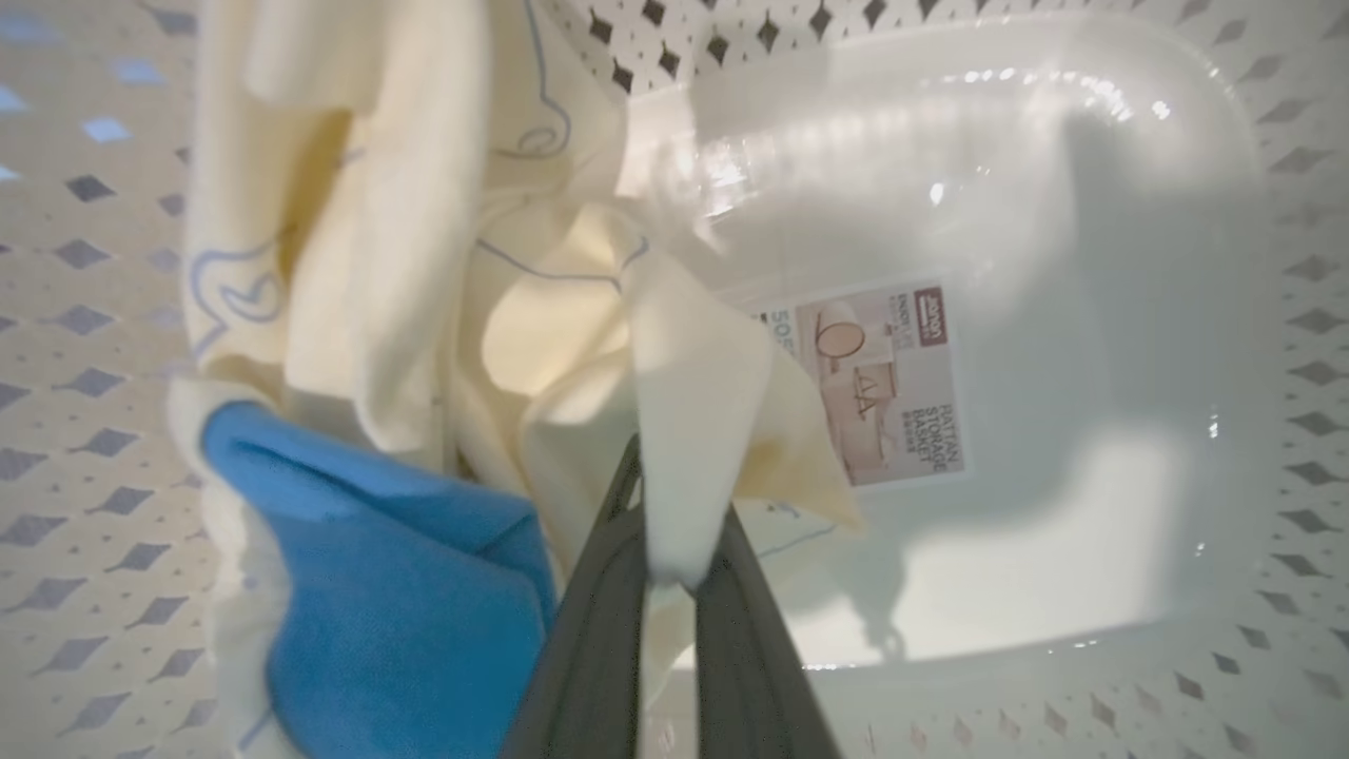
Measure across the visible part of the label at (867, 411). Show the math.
Real size ≈ 5.7 cm
Endpoints: (849, 291), (878, 484)
Apparent size = √((878 - 849)² + (484 - 291)²) = 195 px
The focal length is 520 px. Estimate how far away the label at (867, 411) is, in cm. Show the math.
Distance = focal length × real size / apparent size = 520 × 5.7 / 195 = 15.2 cm
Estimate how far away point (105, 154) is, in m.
0.112
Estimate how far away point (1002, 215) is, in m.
0.136
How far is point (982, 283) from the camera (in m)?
0.139
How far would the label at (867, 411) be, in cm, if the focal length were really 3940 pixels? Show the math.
Distance = focal length × real size / apparent size = 3940 × 5.7 / 195 = 115.2 cm
